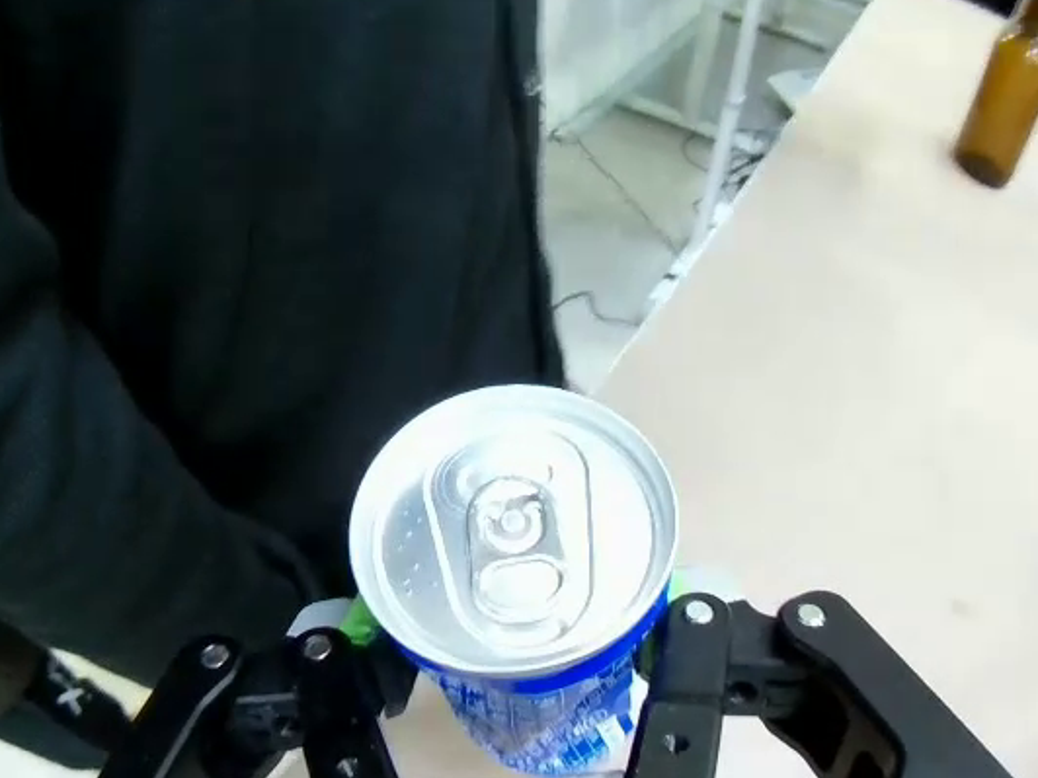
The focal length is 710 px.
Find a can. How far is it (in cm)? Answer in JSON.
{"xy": [516, 515], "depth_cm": 10.7}
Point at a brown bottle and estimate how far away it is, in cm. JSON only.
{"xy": [1023, 63], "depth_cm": 34.0}
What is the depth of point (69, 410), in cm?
17.4
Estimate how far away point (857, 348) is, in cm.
32.1
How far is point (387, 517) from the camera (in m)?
0.11
